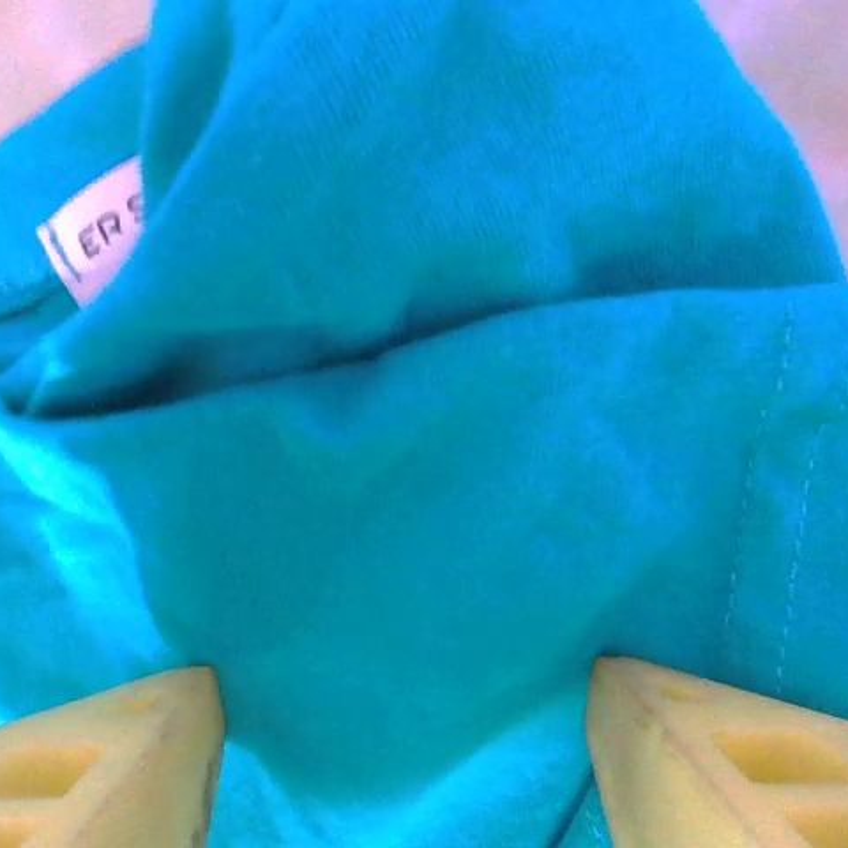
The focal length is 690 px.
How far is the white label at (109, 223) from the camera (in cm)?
9.6
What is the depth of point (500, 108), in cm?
8.3
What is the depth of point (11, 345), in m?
0.097
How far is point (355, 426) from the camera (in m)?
0.087
